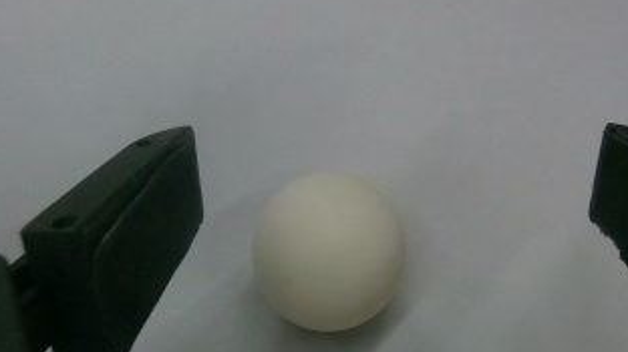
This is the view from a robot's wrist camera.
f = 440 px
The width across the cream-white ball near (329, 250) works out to 38 millimetres.
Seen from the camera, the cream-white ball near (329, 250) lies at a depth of 101 millimetres.
